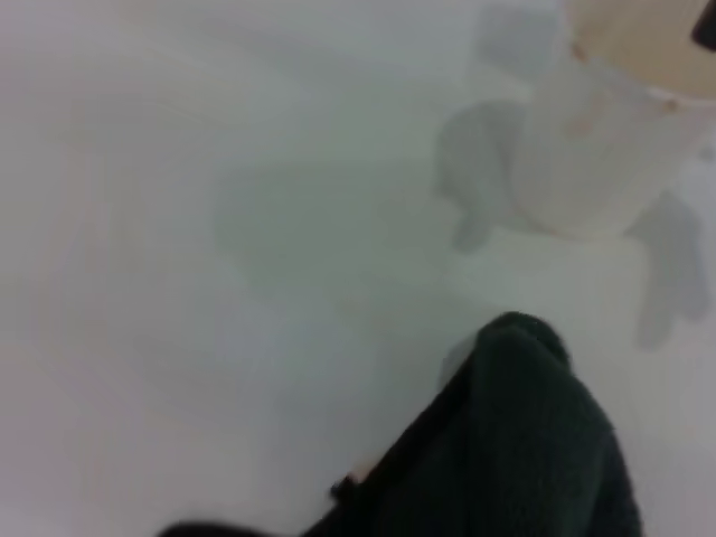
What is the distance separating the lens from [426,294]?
0.237m

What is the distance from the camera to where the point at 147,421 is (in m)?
0.199

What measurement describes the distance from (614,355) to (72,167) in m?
0.202

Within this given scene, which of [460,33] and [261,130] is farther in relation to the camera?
[460,33]

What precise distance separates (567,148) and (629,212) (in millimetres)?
42

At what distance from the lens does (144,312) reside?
218 mm

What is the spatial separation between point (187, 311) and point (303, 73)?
12.6 cm

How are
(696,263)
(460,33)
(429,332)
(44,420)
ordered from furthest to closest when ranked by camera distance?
(460,33) > (696,263) > (429,332) > (44,420)

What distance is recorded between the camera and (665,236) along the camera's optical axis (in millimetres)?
269

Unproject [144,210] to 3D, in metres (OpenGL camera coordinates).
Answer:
(-0.072, 0.021, -0.241)

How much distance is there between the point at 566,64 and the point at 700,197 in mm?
116

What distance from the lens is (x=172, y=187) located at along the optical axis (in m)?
0.248

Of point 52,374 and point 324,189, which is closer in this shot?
point 52,374

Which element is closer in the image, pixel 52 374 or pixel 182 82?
pixel 52 374

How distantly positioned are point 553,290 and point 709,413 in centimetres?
6.4

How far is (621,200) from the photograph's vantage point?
23.7 centimetres

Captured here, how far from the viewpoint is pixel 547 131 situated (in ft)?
0.755

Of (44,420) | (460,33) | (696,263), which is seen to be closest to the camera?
(44,420)

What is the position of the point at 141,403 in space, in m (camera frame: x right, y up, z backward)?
(-0.061, -0.039, -0.202)

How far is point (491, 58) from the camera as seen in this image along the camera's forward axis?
0.317 meters

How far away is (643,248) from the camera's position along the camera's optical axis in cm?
26.4

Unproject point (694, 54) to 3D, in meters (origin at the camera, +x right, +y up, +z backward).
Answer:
(0.113, 0.071, -0.225)

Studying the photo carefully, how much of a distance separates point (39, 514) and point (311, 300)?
0.100 metres
